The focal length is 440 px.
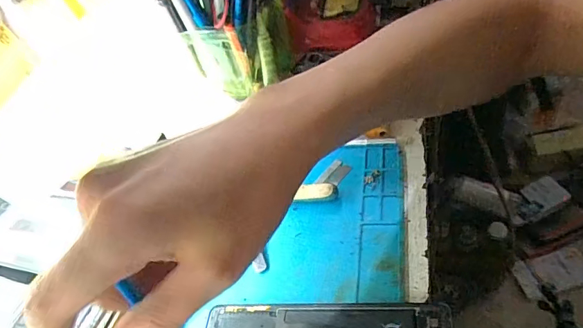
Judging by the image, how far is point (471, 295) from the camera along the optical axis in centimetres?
108.8

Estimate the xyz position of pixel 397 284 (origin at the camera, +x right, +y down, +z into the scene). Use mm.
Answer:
(74, 83, 296)

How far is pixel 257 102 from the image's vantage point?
0.784ft

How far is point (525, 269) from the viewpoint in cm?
111.5

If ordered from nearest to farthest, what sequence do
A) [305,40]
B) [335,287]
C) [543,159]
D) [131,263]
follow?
[131,263], [335,287], [305,40], [543,159]

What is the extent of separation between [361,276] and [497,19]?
0.206 meters

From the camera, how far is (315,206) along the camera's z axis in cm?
35.4

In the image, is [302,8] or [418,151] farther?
[302,8]

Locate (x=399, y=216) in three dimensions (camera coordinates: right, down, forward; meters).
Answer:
(0.083, 0.041, 0.334)

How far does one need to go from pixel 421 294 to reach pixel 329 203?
0.340 ft

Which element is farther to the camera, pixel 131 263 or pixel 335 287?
pixel 335 287

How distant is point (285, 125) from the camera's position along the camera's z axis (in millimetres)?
226

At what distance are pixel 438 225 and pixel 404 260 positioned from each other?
2.635 ft

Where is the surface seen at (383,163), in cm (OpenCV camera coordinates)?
(8.0, 0.1, 37.6)

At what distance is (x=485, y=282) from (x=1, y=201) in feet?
3.449

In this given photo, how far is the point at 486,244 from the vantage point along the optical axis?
1046 millimetres

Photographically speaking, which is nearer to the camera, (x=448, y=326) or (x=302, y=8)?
(x=448, y=326)

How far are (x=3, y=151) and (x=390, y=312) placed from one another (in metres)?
0.348

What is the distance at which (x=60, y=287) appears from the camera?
176 mm

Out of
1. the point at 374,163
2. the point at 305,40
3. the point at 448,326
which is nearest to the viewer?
the point at 448,326

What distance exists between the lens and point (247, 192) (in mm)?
204

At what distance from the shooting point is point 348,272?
312 mm

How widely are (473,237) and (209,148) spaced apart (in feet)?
3.237
